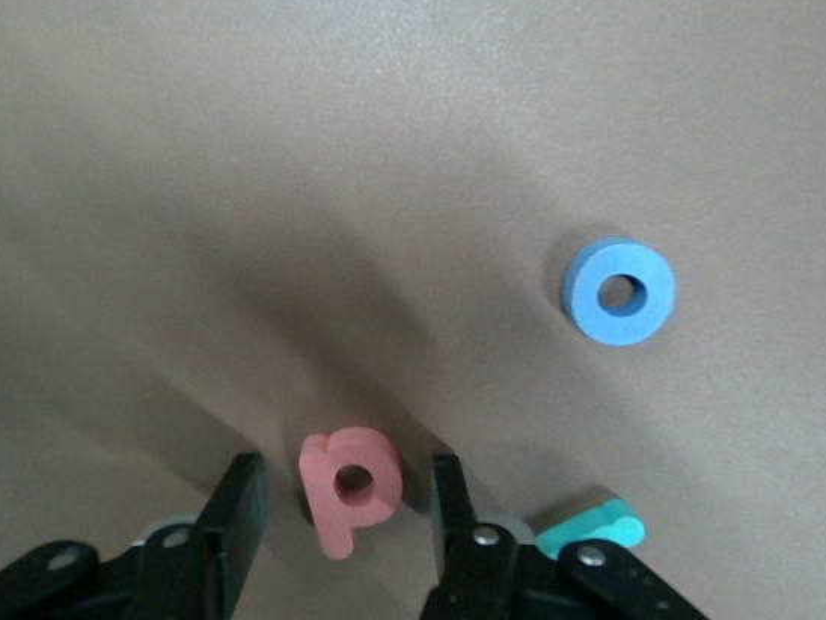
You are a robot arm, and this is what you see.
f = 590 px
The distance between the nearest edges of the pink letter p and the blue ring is 5 centimetres.
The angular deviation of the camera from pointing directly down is 18°.
